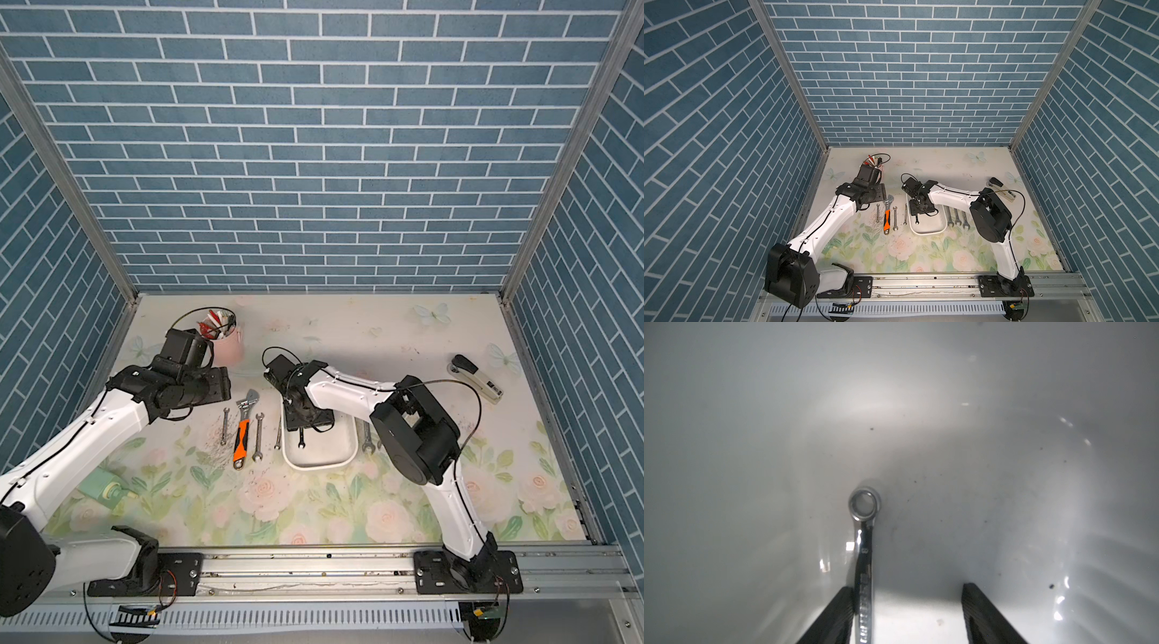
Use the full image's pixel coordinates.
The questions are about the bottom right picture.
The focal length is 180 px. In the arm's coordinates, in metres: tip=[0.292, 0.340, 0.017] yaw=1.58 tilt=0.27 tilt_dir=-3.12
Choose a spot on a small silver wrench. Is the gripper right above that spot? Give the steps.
Small silver wrench: pixel (863, 558)
Where the gripper would land: (904, 589)
Error right in the picture: about -0.021 m
Error up in the picture: about 0.018 m
Picture right, in the arm's axes = (cos(yaw), sin(yaw)) = (cos(1.58), sin(1.58)) = (-0.009, 1.000)
Picture up, in the arm's axes = (-sin(yaw), cos(yaw)) = (-1.000, -0.009)
Move = error right * picture right + error up * picture up = -0.021 * (-0.009, 1.000) + 0.018 * (-1.000, -0.009) = (-0.018, -0.021) m
Target = tip + move = (0.292, 0.340) + (-0.018, -0.021) = (0.274, 0.319) m
Distance to move = sqrt((-0.018)^2 + (-0.021)^2) = 0.028 m
Lined up (within 0.02 m)? 0.028 >= 0.02, so no
